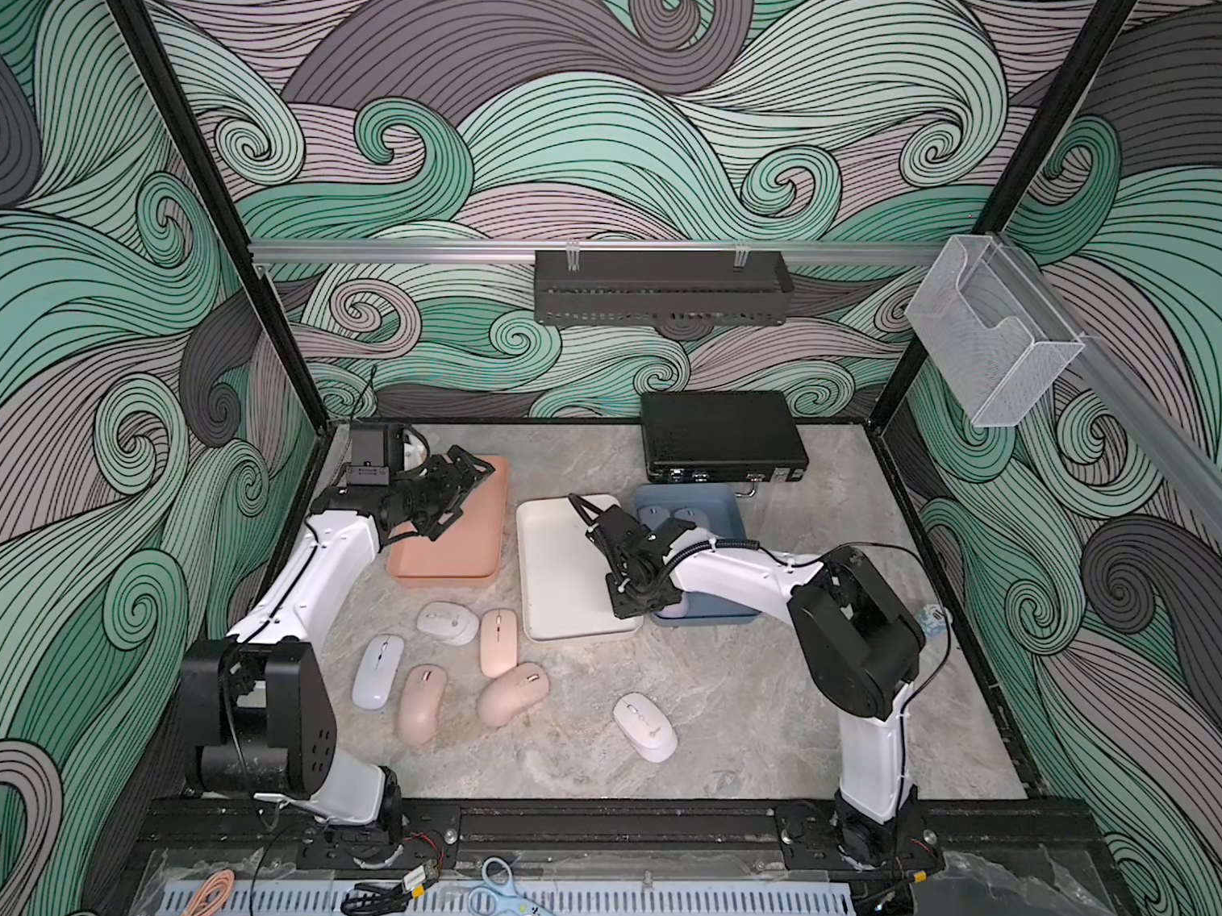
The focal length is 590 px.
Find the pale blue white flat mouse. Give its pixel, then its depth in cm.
(375, 682), 87.3 cm
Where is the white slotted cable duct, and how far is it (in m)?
(250, 901), 0.701 m
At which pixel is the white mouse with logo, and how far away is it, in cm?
(653, 735), 80.8 cm
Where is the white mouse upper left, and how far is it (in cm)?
(456, 623), 91.5 cm
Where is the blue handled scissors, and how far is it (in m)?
(499, 895), 0.705 m
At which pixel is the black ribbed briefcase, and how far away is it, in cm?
(683, 443), 111.5 cm
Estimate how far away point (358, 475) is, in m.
0.678
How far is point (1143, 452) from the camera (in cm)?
66.0
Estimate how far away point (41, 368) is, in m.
0.622
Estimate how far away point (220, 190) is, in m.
0.886
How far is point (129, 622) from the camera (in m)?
0.750
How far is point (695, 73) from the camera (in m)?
0.798
